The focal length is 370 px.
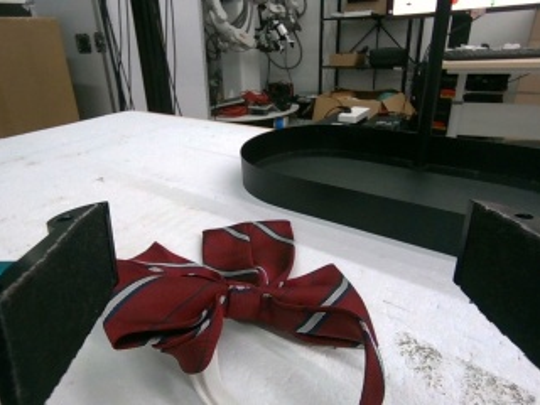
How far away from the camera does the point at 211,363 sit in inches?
6.29

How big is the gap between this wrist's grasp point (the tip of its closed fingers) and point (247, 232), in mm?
141

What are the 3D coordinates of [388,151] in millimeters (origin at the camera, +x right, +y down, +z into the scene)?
(122, -53, 388)

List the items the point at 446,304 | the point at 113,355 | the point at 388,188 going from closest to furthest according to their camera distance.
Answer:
the point at 113,355 < the point at 446,304 < the point at 388,188

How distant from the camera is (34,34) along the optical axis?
66.27 inches

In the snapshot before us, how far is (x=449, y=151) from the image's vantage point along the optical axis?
358mm

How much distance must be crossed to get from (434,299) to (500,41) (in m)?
2.469

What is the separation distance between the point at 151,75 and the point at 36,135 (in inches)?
37.41

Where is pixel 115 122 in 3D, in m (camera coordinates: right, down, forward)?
(-0.270, -0.140, 0.622)

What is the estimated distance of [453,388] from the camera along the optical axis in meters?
0.151

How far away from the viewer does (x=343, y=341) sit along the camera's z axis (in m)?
0.165

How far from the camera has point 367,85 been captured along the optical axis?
3.201 m

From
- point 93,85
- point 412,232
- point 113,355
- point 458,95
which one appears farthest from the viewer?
point 93,85

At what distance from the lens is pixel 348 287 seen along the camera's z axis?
197 millimetres

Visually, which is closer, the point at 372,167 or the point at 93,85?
the point at 372,167

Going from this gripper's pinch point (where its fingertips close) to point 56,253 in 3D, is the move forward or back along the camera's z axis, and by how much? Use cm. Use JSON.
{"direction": "back", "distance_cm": 4.7}

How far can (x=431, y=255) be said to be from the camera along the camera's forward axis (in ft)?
0.767

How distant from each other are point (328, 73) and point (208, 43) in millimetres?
1133

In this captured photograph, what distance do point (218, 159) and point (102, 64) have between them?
195.2 centimetres

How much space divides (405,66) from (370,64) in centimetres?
26.2

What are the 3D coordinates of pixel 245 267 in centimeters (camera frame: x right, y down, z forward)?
(-1.5, 3.8, 21.5)

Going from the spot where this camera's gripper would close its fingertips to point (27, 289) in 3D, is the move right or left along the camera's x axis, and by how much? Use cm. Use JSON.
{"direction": "left", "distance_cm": 4.1}

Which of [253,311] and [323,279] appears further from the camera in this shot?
[323,279]

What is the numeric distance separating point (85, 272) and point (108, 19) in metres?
1.748

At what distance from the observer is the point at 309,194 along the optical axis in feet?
0.906

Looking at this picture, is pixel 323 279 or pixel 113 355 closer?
pixel 113 355

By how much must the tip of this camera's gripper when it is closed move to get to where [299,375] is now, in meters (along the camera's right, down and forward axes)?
(0.011, 0.067, 0.044)
